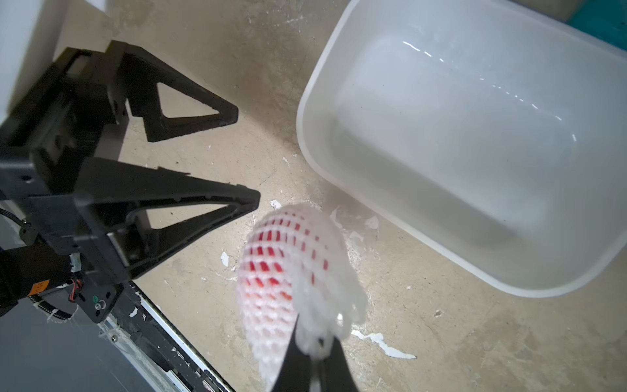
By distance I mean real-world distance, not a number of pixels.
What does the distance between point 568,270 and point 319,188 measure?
0.685ft

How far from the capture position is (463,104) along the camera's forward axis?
8.50 inches

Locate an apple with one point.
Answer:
(271, 257)

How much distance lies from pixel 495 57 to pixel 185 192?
25.4cm

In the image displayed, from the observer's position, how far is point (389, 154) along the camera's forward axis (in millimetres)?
234

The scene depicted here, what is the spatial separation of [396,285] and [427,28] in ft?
0.774

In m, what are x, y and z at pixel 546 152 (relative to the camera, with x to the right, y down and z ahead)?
(0.216, -0.037, 0.203)

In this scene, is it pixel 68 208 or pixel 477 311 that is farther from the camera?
pixel 477 311

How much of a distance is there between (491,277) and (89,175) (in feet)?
0.795

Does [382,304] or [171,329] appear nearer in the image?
[382,304]

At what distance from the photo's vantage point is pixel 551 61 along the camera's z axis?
0.163 meters

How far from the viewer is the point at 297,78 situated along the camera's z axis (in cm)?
25.4

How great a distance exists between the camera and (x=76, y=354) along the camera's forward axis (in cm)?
34.8

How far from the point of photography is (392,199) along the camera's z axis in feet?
0.773

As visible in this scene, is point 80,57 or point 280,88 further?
point 280,88

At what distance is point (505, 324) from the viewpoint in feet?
0.725

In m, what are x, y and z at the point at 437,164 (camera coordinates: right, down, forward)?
(0.128, -0.030, 0.224)

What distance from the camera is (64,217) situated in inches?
3.88
